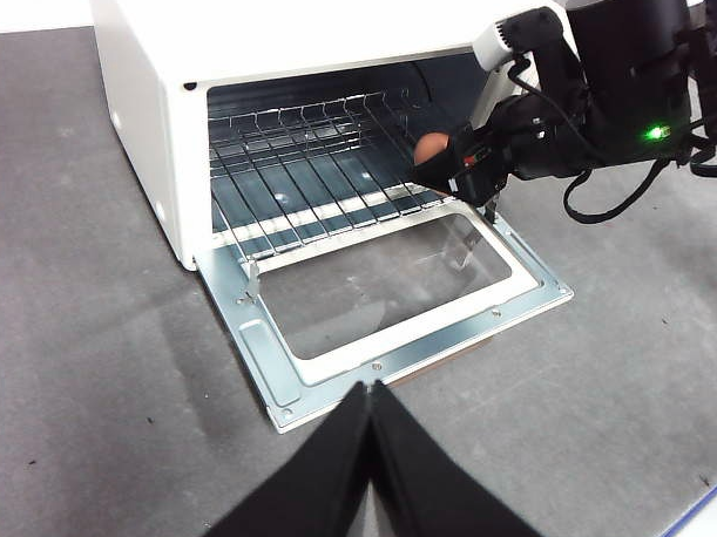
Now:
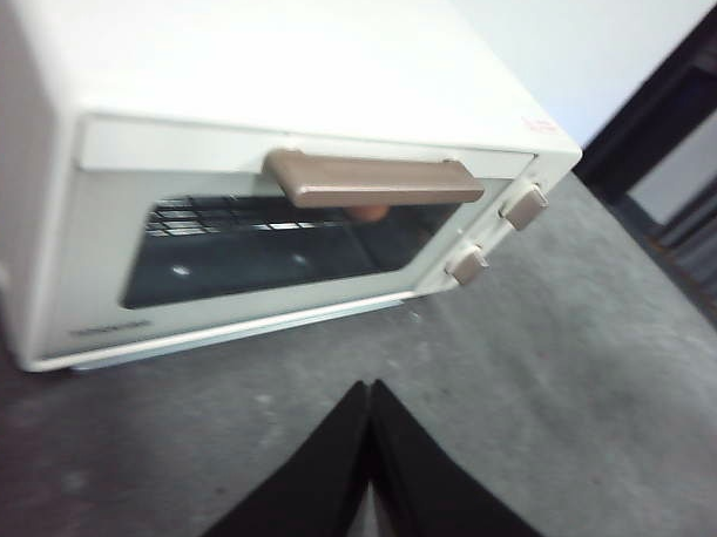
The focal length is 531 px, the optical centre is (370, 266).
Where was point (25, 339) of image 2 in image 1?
[183, 245]
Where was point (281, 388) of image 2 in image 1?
[366, 271]
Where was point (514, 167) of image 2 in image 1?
hidden
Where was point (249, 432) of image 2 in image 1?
[345, 301]
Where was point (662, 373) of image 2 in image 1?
out of view
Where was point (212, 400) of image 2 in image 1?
[316, 283]
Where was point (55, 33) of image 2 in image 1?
[154, 38]
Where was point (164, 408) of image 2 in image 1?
[283, 290]
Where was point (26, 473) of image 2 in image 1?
[202, 333]
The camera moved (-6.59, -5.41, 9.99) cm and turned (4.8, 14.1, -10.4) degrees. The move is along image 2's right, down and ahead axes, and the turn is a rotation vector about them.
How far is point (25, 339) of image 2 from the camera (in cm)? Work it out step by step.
Match in image 1: (183, 245)
Lens distortion: small
Without the rotation = (183, 245) rotated by (-4.8, -14.1, 10.4) degrees = (24, 239)
Shift in y = 239 - 339 = -100 px
Pixels from centre = 239 - 266 = -27 px
Depth = (focal length * move down - pixels from centre * move ahead) / shift = (531 * (-5.41) - (-27) * 9.99) / (-100) = (-2872.71 - (-269.73)) / (-100) = -2602.98 / (-100) = 26.0 cm
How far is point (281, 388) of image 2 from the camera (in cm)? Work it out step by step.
Match in image 1: (366, 271)
Lens distortion: small
Without the rotation = (366, 271) rotated by (-4.8, -14.1, 10.4) degrees = (228, 303)
Shift in y = 303 - 388 = -85 px
Pixels from centre = 303 - 266 = 37 px
Depth = (focal length * move down - pixels from centre * move ahead) / shift = (531 * (-5.41) - 37 * 9.99) / (-85) = (-2872.71 - 369.63) / (-85) = -3242.34 / (-85) = 38.1 cm
